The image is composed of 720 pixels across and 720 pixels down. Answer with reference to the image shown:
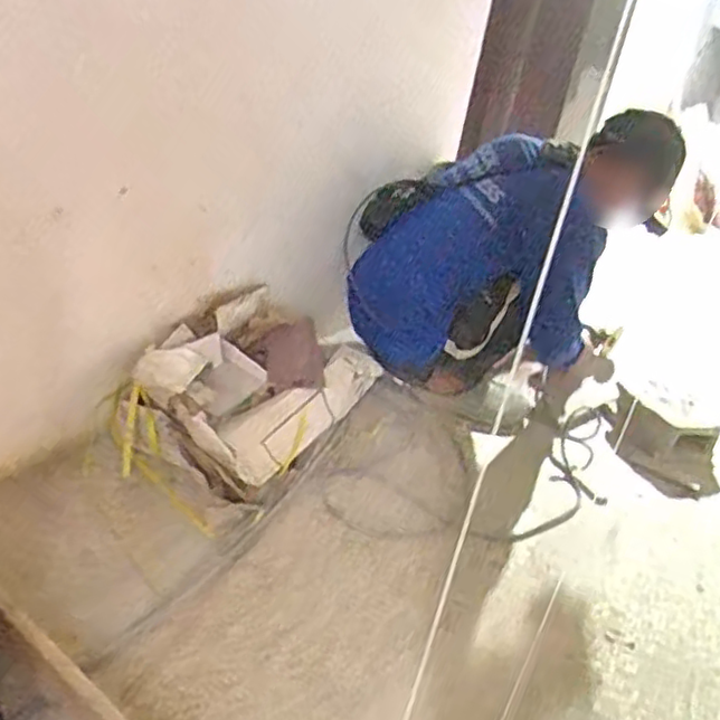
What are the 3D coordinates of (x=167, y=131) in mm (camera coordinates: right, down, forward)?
(-326, -387, 1265)

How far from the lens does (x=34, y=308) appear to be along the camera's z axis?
1.366 meters

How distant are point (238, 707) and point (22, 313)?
79.9 cm

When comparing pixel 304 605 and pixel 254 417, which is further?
pixel 254 417

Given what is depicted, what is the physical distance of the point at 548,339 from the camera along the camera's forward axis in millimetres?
1535

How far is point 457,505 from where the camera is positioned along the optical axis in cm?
140.9

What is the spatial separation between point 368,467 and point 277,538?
250 mm

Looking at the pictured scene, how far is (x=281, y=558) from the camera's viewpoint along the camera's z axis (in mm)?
1218

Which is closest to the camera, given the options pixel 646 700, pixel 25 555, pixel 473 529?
pixel 646 700

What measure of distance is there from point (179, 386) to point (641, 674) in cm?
88.1

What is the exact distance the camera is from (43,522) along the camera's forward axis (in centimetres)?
128.1

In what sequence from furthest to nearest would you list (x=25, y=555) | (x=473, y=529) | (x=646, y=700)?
1. (x=473, y=529)
2. (x=25, y=555)
3. (x=646, y=700)

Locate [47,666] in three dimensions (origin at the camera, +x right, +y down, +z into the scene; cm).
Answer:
(-37.4, 36.8, 89.6)

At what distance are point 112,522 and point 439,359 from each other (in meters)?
0.731

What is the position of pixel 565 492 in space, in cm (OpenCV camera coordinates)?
(41.0, 26.5, 149.4)

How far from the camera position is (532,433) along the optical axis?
171.3 cm

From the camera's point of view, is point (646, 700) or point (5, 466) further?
point (5, 466)

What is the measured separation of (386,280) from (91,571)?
78.9 centimetres

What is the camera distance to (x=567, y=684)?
1070 mm

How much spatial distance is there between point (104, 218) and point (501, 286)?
0.762 meters

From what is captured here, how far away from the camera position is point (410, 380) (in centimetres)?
165.7

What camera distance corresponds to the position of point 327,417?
57.70 inches

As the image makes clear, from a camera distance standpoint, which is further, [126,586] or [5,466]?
[5,466]
